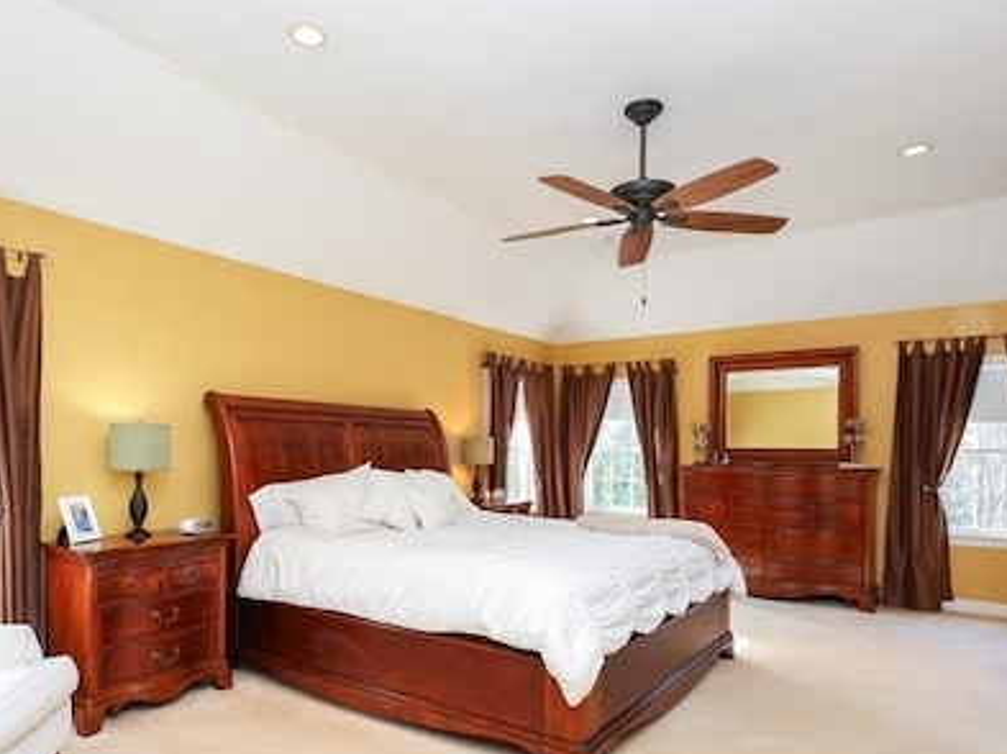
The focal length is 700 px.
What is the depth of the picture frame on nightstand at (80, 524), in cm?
358.0
